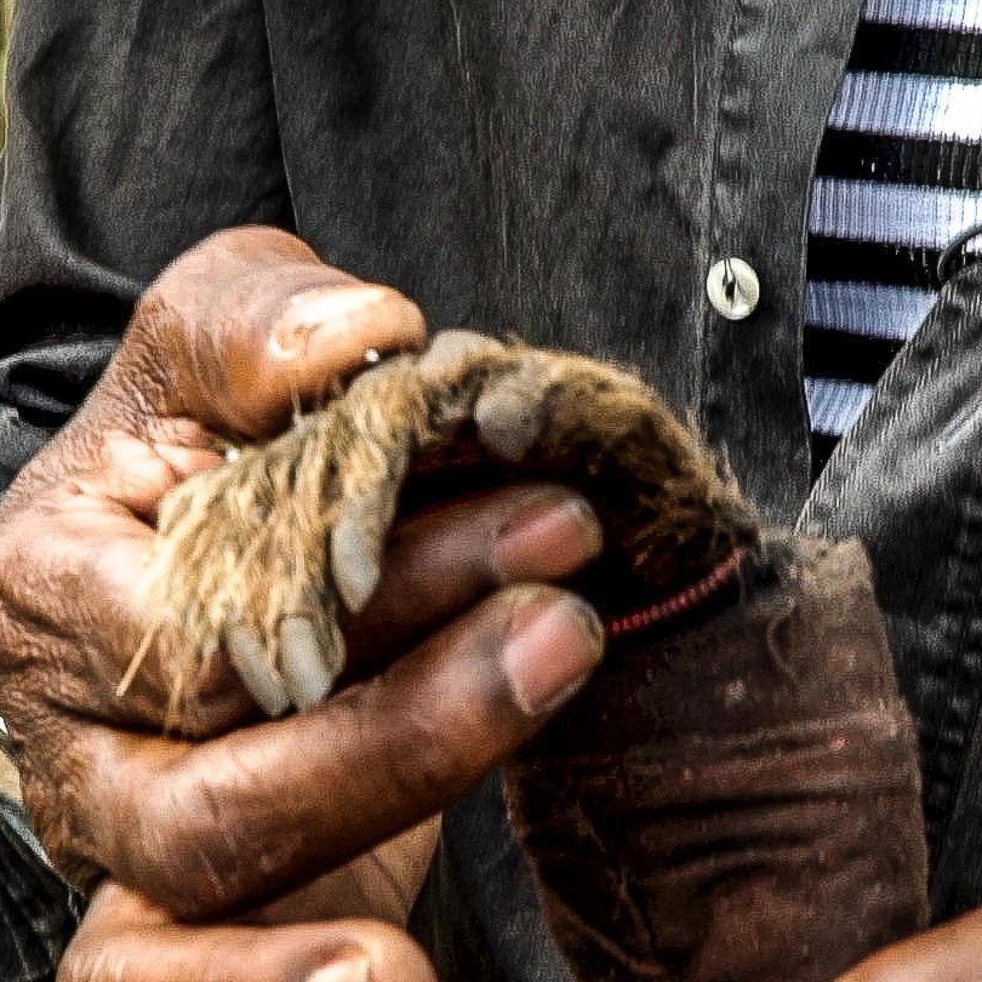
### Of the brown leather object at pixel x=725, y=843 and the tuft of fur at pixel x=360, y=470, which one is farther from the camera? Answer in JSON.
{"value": "brown leather object"}

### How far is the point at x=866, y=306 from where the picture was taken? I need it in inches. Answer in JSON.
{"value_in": 24.8}

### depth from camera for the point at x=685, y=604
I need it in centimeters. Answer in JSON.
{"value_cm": 51.7}

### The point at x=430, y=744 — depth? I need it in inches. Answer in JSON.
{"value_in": 18.6}

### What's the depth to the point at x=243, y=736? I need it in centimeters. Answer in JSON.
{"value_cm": 48.0}

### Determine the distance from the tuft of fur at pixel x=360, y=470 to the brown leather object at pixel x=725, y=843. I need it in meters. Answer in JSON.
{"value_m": 0.113}

